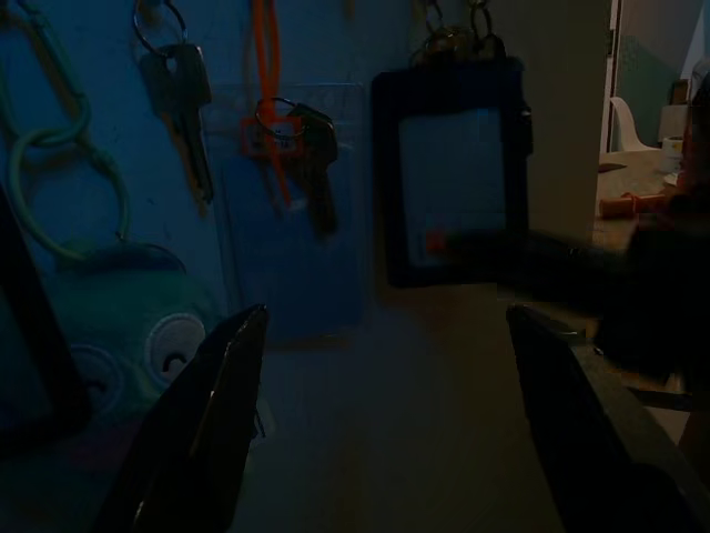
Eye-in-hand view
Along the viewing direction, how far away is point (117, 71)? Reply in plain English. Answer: 155 mm.
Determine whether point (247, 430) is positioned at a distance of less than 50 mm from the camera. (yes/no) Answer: No.
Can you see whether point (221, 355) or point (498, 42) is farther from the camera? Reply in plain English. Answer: Point (498, 42), I'd say.
